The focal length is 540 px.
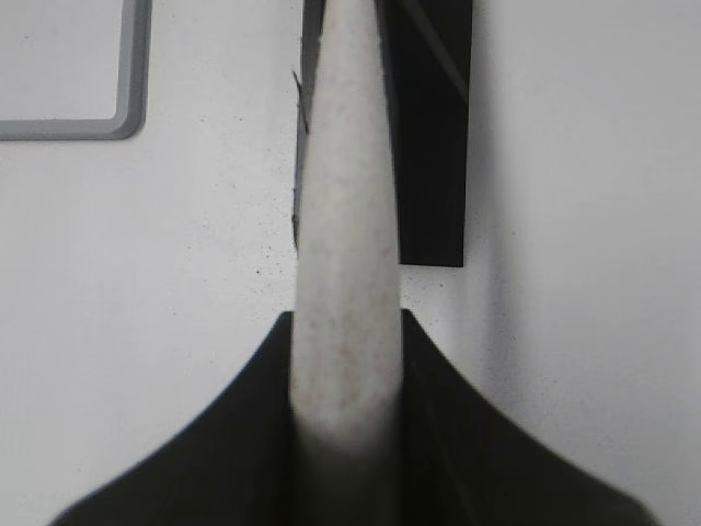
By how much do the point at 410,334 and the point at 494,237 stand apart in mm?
154

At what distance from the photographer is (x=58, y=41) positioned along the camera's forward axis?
0.280 m

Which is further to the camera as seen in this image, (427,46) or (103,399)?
(103,399)

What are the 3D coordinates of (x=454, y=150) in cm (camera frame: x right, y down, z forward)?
(4.7, -4.3, 25.1)

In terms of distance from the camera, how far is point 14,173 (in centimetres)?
28.6

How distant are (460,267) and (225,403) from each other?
18.1 centimetres

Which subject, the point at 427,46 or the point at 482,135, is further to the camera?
the point at 482,135

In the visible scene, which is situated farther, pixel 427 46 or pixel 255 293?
pixel 255 293

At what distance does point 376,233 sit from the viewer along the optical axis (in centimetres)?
9.4

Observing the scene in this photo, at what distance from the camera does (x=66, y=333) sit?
27.7 cm

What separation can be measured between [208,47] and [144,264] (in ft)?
0.376

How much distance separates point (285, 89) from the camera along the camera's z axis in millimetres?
267

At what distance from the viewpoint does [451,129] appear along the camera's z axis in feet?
0.823

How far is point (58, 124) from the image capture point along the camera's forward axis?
10.83 inches

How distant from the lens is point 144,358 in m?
0.270

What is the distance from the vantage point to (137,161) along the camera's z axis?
0.276 metres

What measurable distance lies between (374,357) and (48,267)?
25.0 cm

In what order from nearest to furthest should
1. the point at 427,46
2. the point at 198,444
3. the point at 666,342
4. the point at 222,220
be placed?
the point at 198,444 < the point at 427,46 < the point at 666,342 < the point at 222,220

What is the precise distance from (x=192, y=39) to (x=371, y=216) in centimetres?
22.3

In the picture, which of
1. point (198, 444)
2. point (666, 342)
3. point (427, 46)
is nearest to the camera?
point (198, 444)

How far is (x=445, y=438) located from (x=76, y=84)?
278 millimetres

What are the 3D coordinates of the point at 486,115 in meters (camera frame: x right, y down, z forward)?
(0.063, -0.059, 0.252)

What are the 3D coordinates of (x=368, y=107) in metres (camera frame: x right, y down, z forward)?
(0.003, -0.025, 0.101)
